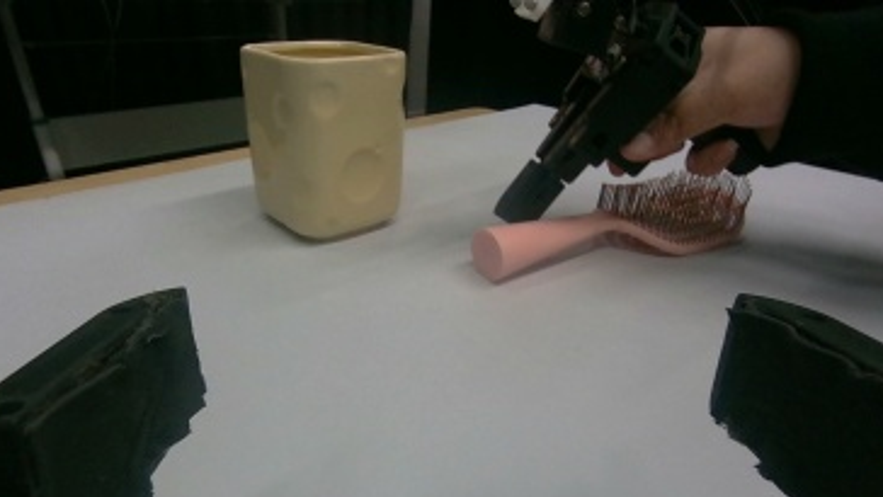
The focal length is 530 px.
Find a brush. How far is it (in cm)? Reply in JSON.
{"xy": [622, 224], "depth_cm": 34.0}
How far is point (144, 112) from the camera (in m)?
1.61
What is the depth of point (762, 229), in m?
0.39
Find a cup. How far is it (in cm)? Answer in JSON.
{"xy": [321, 134], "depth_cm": 29.7}
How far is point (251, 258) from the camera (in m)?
0.32
